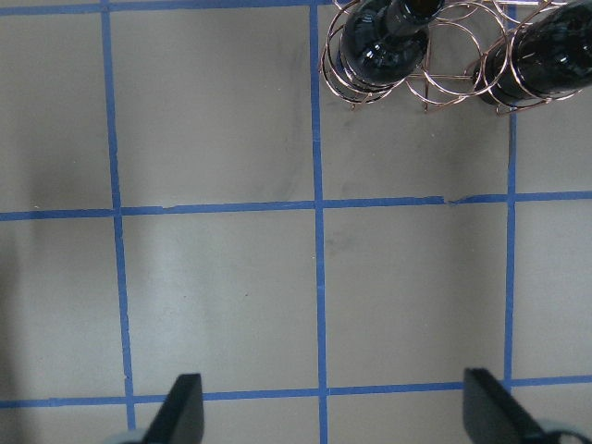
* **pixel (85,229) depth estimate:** 520 millimetres
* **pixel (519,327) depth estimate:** 544 millimetres
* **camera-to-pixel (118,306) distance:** 530 millimetres
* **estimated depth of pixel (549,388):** 553 millimetres
